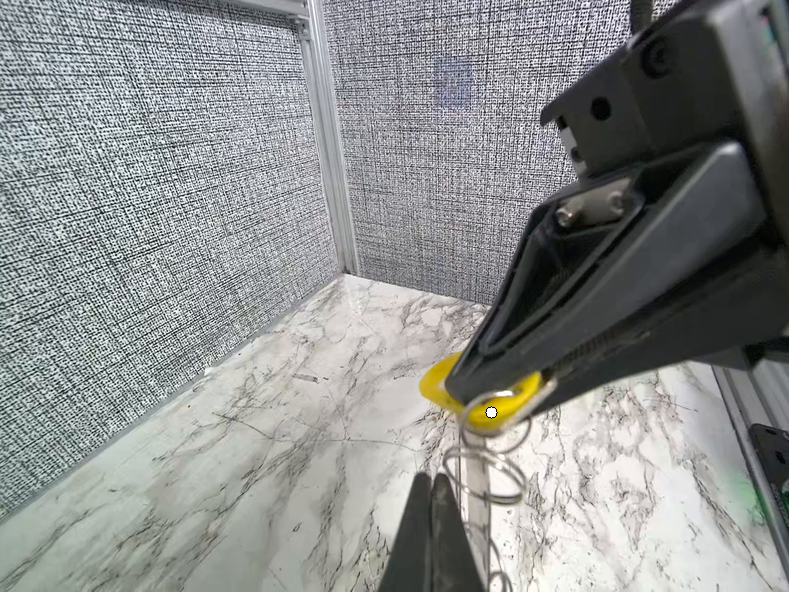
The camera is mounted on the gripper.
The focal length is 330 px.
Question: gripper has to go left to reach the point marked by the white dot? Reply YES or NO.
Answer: NO.

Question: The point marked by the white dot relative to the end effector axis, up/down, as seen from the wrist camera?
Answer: Up: 3.2 cm.

